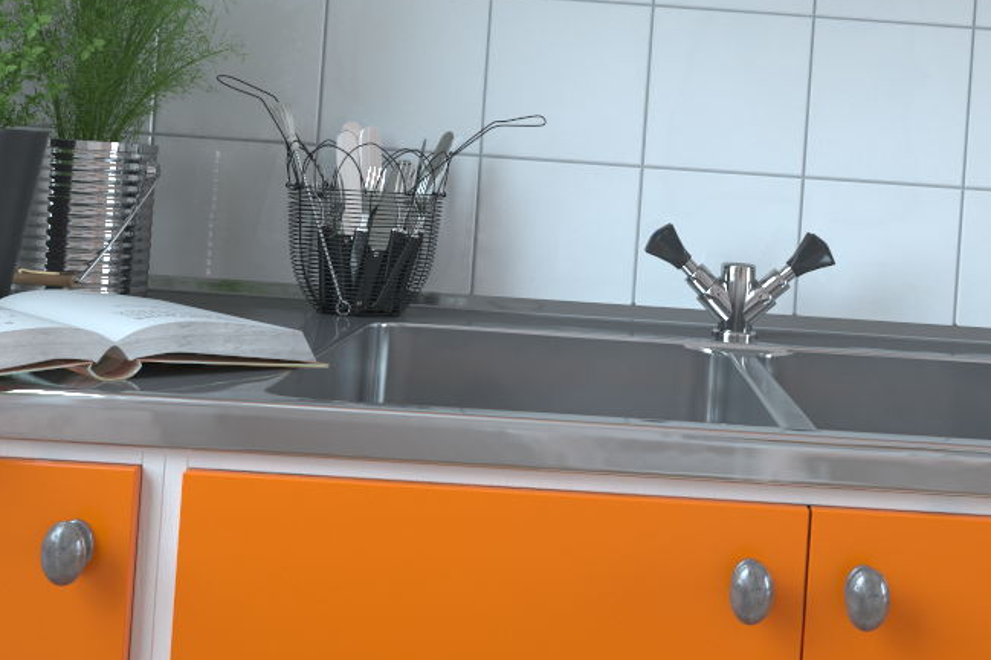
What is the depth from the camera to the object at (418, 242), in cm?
145.2
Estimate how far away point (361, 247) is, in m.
1.455
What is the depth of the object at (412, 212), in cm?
146.9
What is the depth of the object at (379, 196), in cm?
149.3
